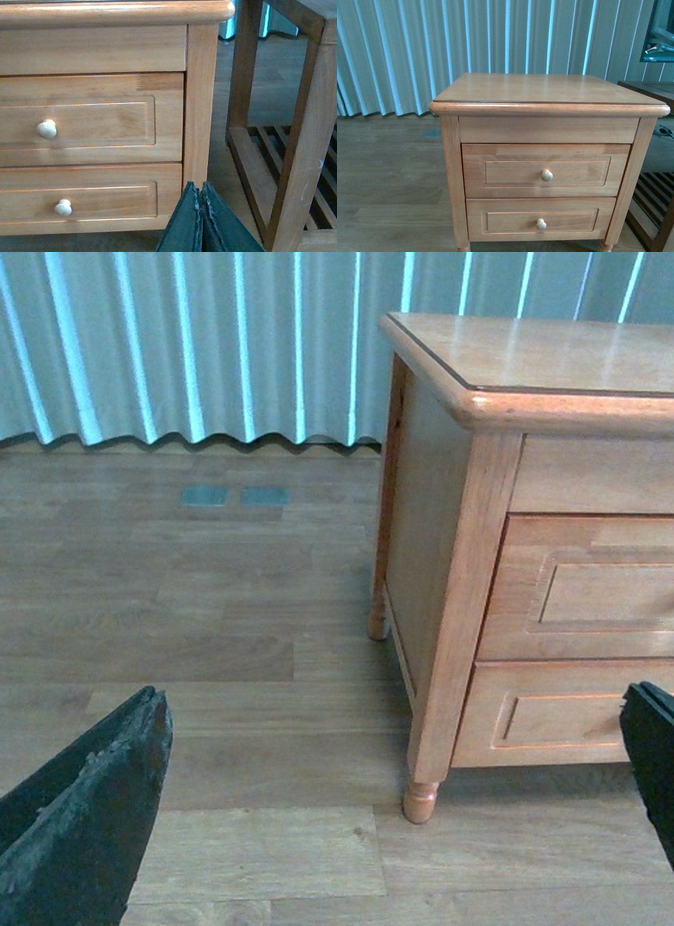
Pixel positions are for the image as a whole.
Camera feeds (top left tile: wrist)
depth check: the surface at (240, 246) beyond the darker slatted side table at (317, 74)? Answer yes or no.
No
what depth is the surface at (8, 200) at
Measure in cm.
54.1 cm
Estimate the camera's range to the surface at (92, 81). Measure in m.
0.437 m
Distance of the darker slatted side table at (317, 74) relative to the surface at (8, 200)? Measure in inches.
19.3 in
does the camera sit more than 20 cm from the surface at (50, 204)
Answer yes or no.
Yes
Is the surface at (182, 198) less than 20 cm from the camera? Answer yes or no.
Yes
